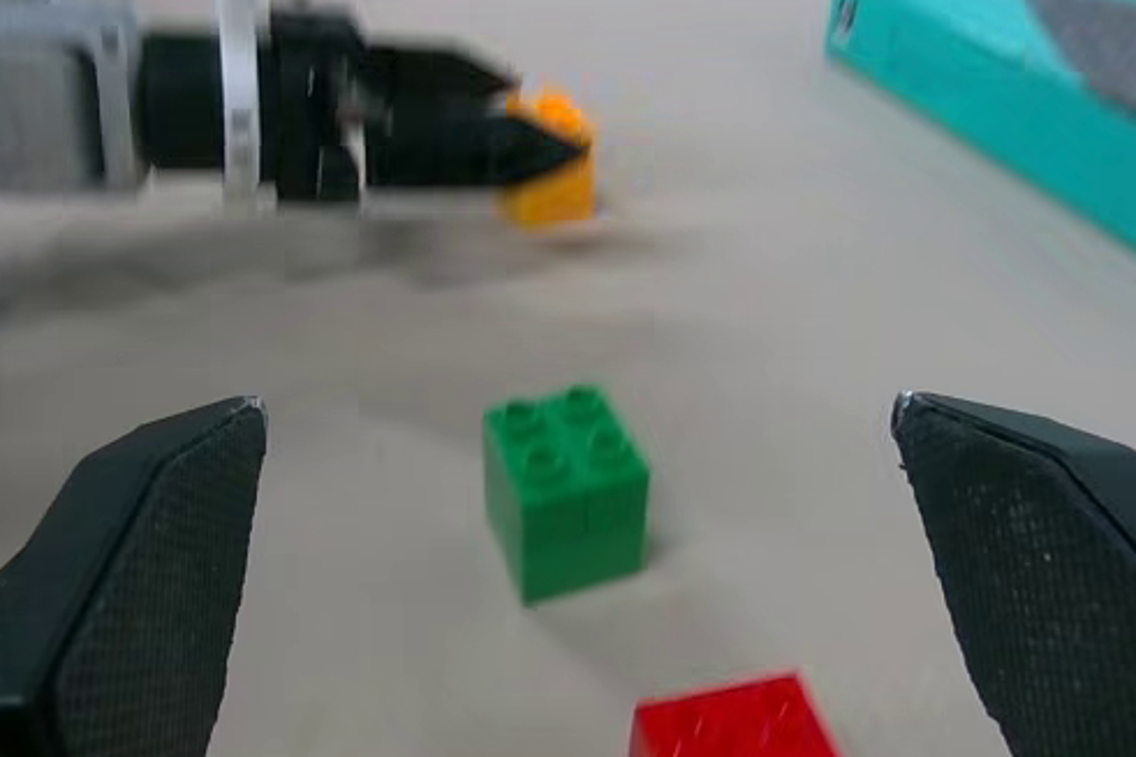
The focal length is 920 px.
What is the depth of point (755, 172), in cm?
37.2
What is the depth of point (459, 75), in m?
0.302
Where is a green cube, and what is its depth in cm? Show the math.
Position in the image: (565, 468)
Opposite edges: (543, 399), (592, 583)
Size in pixels = sqrt((592 - 543)^2 + (583 - 399)^2) = 190 px
Actual size: about 4.4 cm
Distance from the camera = focal length * actual size / size in pixels = 920 * 4.4 / 190 = 21.3 cm
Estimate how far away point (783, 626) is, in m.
0.209
